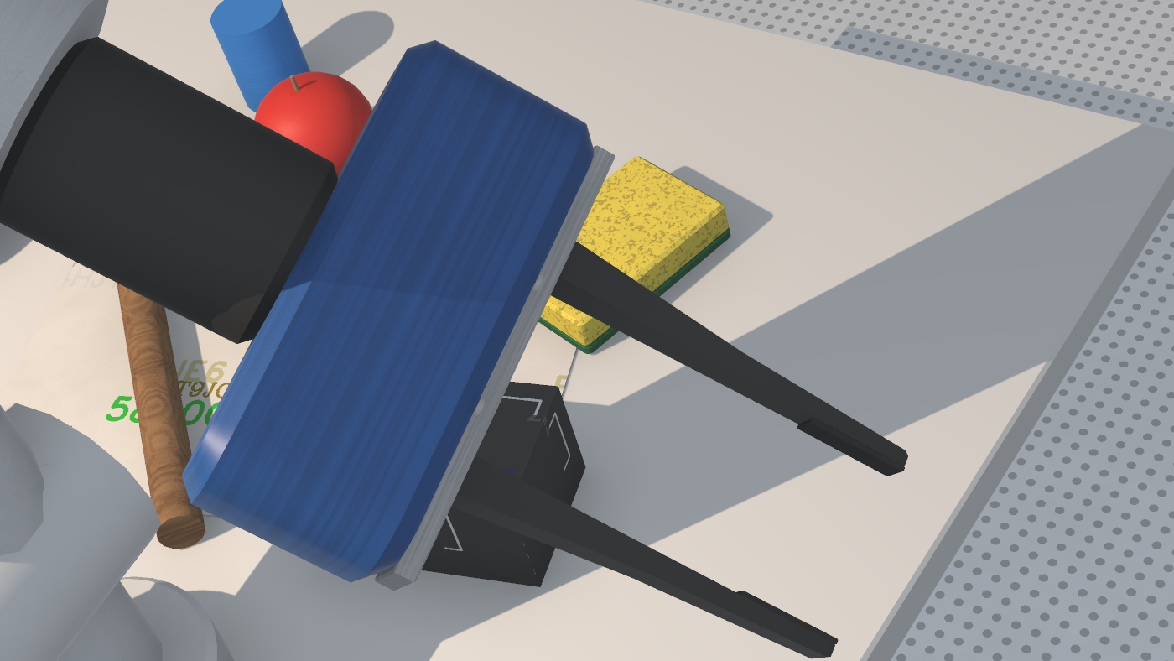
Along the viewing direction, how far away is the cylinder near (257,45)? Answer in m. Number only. 1.182
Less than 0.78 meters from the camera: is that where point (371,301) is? Yep
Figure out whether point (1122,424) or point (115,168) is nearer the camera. point (115,168)
